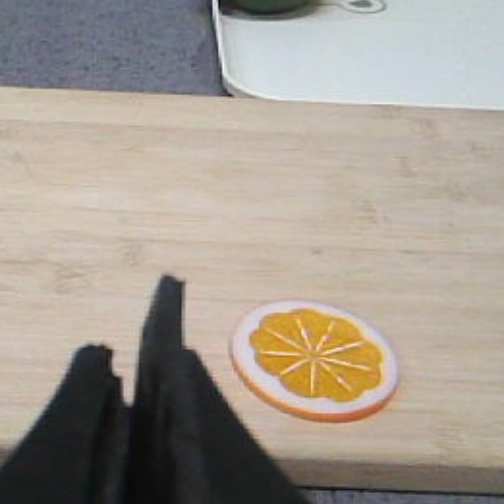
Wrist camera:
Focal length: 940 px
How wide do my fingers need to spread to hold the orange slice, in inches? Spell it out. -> two inches
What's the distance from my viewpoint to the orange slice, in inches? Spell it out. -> thirteen inches
